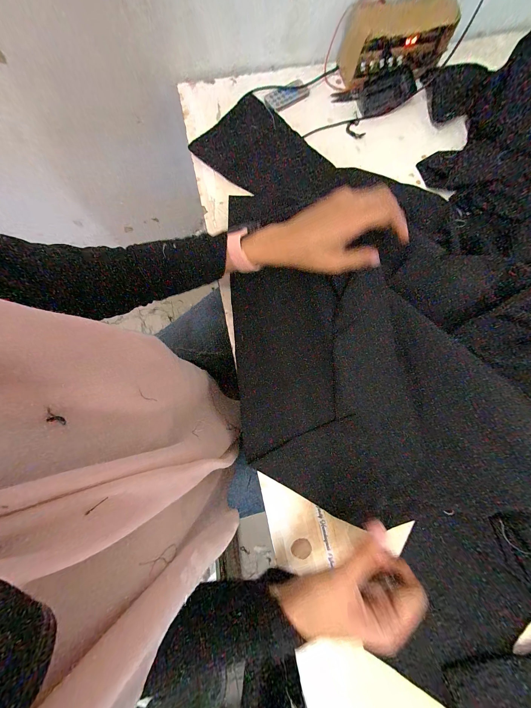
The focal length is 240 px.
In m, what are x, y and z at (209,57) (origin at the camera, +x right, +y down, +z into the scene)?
(-0.098, -0.516, 0.421)

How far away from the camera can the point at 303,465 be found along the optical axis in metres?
0.371

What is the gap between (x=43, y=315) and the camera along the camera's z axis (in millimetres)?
145

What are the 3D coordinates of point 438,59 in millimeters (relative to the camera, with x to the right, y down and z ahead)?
(302, -514, 423)

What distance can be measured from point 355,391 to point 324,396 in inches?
1.92

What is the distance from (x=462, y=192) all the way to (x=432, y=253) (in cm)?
17.9

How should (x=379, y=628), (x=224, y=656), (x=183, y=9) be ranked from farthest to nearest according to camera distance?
1. (x=224, y=656)
2. (x=183, y=9)
3. (x=379, y=628)

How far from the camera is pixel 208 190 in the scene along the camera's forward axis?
1.391 feet

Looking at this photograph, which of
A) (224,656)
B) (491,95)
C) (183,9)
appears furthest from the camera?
(224,656)

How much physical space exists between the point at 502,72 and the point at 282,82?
36.2cm

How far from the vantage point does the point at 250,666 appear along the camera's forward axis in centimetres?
69.1

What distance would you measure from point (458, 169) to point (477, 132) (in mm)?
72

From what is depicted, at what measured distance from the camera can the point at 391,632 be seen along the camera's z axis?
0.651ft

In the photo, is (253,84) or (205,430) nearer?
(205,430)

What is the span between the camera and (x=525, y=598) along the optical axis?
0.301 meters

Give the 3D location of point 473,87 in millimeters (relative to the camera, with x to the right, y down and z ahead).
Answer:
(352, -451, 410)

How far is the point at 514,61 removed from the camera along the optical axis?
0.380 m

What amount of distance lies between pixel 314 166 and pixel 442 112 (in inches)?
10.09

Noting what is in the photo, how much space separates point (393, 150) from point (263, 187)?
244 mm

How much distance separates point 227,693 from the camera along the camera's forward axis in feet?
2.181

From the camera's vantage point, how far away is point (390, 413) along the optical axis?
373 mm

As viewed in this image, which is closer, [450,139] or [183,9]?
[183,9]

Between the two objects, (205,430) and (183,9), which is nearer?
(205,430)
